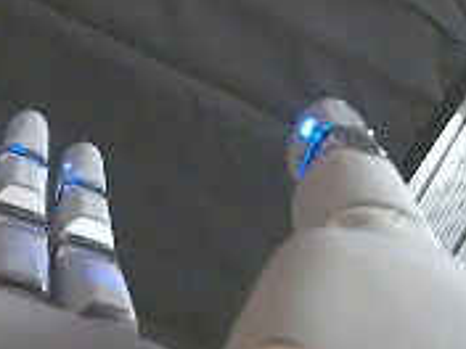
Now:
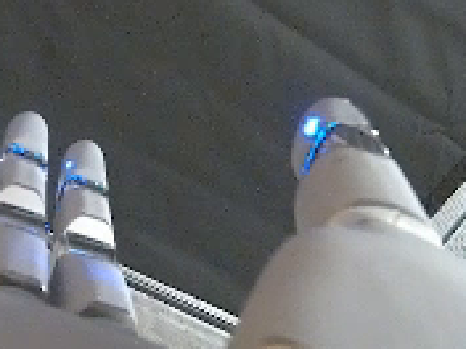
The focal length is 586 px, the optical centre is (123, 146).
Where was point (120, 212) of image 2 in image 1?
hidden
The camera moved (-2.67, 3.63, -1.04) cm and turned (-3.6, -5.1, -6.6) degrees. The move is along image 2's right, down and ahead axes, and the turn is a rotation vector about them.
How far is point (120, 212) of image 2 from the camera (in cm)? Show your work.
Match in image 1: hidden, so can't triangulate
Depth ≈ 80.5 cm
